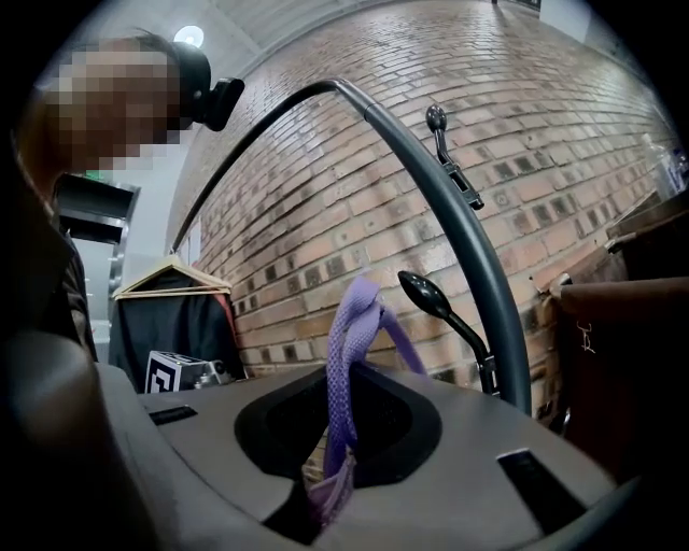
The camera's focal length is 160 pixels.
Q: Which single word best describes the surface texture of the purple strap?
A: Woven
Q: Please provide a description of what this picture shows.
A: The picture shows a purple strap looped over a dark opening in a grey surface, with a curved black pole, a brick wall, a garment on a wooden hanger and a person with a blurred face around it.
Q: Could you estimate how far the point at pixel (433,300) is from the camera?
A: about 9.9 cm
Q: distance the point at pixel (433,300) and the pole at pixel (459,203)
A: about 6.8 cm
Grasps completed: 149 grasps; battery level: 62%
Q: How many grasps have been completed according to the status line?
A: A total of 149 grasps have been completed.
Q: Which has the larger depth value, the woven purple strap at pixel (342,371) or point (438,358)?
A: point (438,358)
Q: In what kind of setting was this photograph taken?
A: Indoors, beside a brick wall
